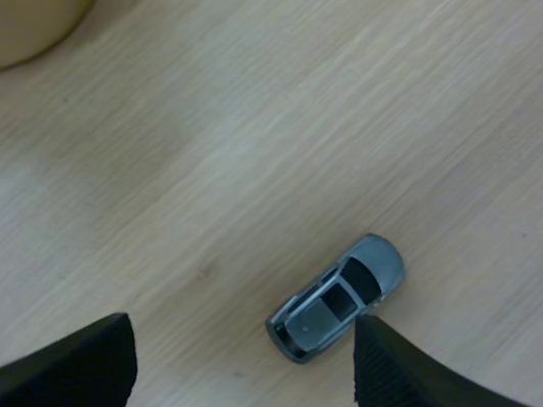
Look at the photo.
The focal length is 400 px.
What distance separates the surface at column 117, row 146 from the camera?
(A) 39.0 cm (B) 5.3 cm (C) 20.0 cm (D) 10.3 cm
C
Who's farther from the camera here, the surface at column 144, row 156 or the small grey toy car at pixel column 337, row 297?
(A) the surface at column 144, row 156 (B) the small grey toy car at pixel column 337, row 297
A
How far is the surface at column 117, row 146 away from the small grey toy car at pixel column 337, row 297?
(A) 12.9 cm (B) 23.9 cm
A
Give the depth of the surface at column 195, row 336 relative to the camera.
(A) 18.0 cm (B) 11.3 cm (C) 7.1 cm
A
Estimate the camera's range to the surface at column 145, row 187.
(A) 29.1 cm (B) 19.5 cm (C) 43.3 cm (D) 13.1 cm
B
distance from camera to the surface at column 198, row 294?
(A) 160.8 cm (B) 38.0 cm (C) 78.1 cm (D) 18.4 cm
D
